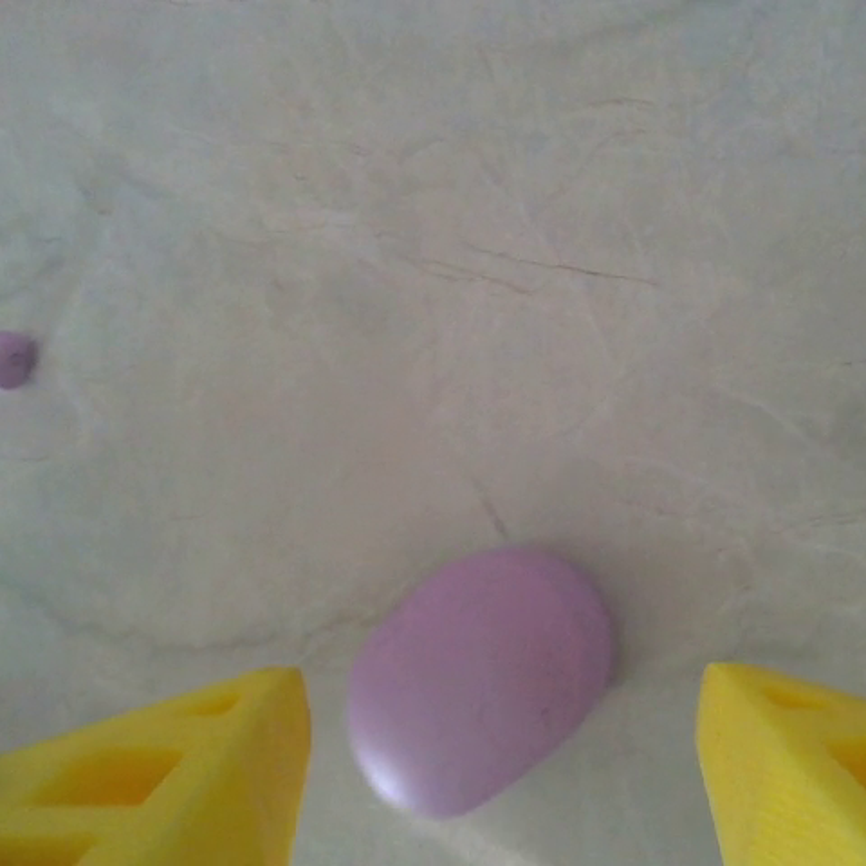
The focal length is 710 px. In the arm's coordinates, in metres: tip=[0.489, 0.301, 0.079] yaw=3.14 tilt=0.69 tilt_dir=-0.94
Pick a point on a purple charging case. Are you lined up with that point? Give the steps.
Purple charging case: pixel (484, 677)
Going straight down, the gripper lands at: (595, 646)
Error right in the image ≈ -0.021 m
Error up in the image ≈ -0.007 m
Image right, in the arm's axes = (cos(yaw), sin(yaw)) = (cos(3.14), sin(3.14)) = (-1.000, 0.002)
Image up, in the arm's axes = (-sin(yaw), cos(yaw)) = (-0.002, -1.000)
Move = error right × image right + error up × image up = -0.021 × (-1.000, 0.002) + (-0.007) × (-0.002, -1.000) = (0.021, 0.007) m
Goal = tip + move = (0.489, 0.301) + (0.021, 0.007) = (0.510, 0.308) m
Distance to move = √(0.021² + 0.007²) = 0.022 m
Lined up (within 0.02 m)? 0.022 ≥ 0.02, so no
